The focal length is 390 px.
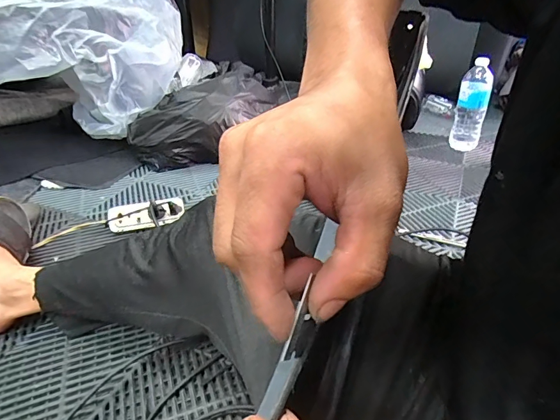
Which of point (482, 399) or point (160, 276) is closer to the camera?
point (482, 399)

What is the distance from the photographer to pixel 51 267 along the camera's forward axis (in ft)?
2.00

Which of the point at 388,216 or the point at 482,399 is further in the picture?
the point at 482,399

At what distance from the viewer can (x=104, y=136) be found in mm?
1128

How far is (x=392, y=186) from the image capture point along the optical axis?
17.0cm

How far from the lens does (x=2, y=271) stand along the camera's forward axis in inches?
24.64

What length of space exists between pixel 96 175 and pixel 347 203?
1.02 m

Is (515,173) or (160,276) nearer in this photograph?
(515,173)

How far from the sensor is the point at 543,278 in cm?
23.1

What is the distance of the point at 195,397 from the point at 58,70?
881 millimetres

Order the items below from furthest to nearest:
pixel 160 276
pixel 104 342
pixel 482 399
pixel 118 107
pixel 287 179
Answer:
pixel 118 107 > pixel 104 342 > pixel 160 276 > pixel 482 399 > pixel 287 179

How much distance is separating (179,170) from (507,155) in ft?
3.05

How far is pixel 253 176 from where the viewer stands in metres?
0.15

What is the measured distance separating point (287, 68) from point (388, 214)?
4.928ft

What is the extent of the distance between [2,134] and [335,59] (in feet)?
4.33

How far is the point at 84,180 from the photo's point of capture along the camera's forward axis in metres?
1.02

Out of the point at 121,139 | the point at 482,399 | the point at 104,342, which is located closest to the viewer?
the point at 482,399

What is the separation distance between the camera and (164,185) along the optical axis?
3.352 feet

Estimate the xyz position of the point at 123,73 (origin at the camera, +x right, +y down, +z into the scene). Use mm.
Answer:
(-394, -342, 989)

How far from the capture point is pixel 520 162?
0.24m

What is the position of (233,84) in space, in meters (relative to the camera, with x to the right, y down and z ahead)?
(-0.123, -0.333, 1.039)

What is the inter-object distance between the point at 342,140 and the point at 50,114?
136.9cm

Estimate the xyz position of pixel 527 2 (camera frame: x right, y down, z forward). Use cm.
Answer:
(15.8, -13.3, 25.1)
